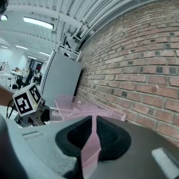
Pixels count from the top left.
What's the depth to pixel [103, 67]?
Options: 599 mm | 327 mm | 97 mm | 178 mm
599 mm
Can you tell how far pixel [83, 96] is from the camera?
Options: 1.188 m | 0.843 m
0.843 m
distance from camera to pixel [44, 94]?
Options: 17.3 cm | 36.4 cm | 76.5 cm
76.5 cm
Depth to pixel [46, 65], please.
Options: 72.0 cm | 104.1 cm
72.0 cm
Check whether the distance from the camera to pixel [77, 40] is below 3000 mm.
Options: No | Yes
Yes
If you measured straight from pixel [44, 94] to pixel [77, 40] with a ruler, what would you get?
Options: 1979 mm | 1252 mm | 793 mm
1979 mm
